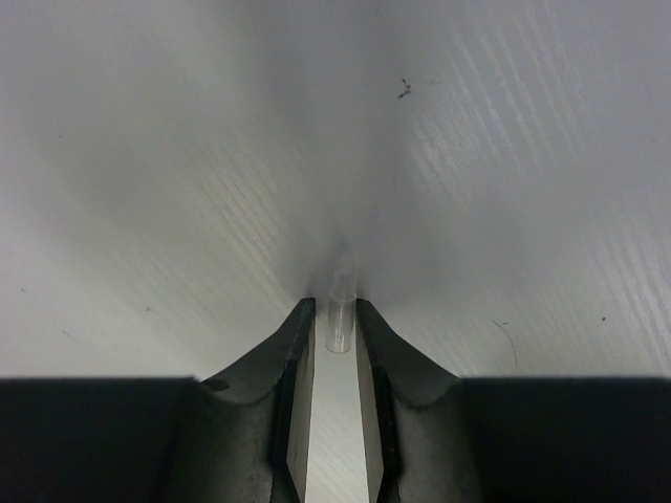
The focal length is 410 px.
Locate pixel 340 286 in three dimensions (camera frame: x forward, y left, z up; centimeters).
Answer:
(14.7, 0.0, -1.1)

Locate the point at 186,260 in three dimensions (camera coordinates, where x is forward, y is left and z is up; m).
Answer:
(0.143, 0.053, -0.002)

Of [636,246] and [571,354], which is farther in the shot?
[571,354]

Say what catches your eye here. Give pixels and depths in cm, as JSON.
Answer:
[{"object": "whitish cap", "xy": [340, 320], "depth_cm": 15.2}]

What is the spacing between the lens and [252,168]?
0.418 ft

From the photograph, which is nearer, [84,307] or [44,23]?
[44,23]

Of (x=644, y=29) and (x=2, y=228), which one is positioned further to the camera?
(x=2, y=228)

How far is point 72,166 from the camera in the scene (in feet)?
0.419

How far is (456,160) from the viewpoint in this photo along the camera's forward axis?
12.6cm

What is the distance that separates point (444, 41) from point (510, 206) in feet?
0.179

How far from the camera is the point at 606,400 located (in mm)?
33

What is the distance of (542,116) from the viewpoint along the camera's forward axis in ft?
0.392

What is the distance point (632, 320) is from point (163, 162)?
0.175 meters

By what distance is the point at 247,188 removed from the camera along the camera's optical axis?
130mm

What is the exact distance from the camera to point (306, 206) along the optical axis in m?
0.133

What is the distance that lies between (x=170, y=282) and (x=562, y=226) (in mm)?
137

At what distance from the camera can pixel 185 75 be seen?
0.379 ft

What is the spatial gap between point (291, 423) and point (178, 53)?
10.2 cm
